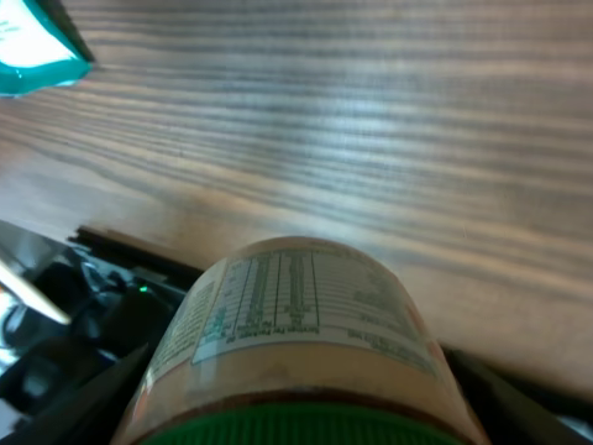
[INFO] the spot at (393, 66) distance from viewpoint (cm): 14.5
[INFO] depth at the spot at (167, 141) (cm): 25.0
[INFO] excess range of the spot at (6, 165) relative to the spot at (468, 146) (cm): 28.0
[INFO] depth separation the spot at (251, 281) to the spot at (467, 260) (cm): 11.4
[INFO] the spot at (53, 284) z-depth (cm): 212.5
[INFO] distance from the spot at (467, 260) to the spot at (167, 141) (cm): 18.7
